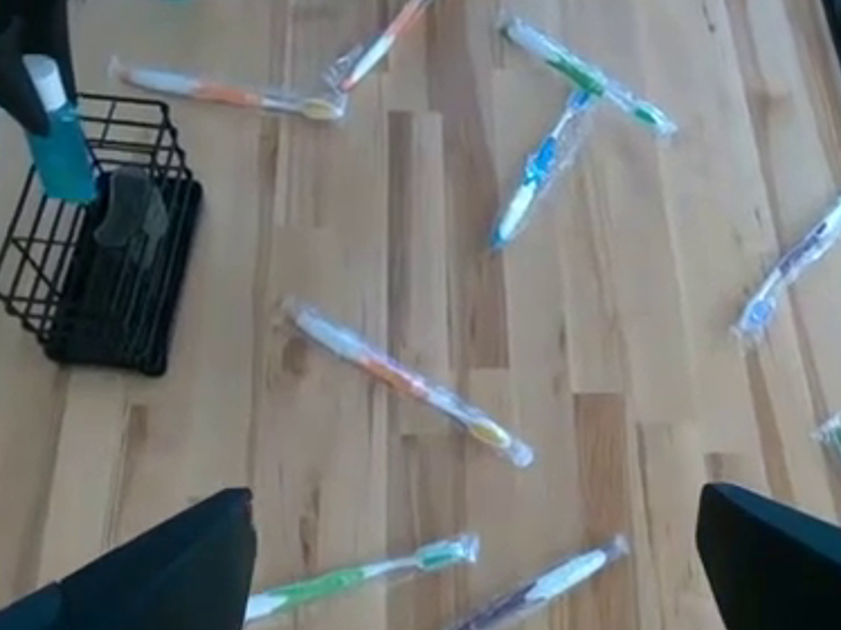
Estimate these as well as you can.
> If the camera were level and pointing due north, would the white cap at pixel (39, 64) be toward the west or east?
west
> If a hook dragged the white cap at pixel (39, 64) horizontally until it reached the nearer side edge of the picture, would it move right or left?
left
